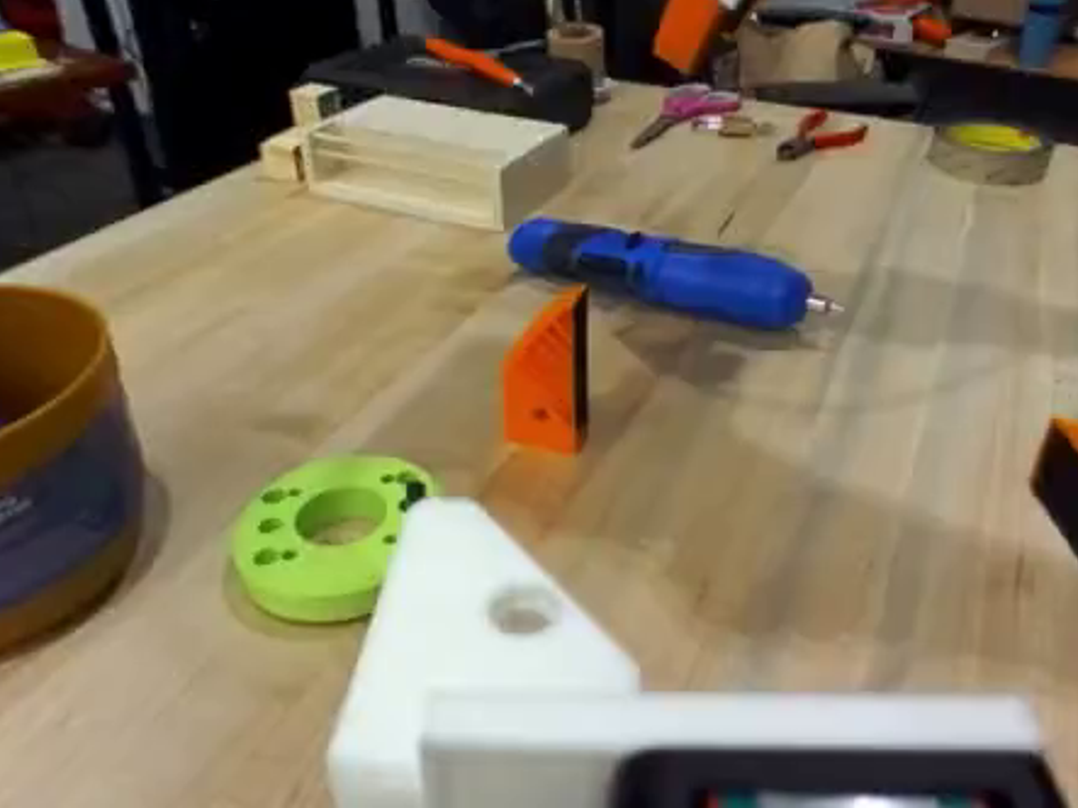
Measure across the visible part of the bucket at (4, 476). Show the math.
Actual size ≈ 15.3 cm
Edges: (4, 285), (4, 651)
Apparent size = 651 − 285 = 366 px
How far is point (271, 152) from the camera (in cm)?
73.8
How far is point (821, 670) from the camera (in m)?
0.343
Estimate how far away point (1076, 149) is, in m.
0.875
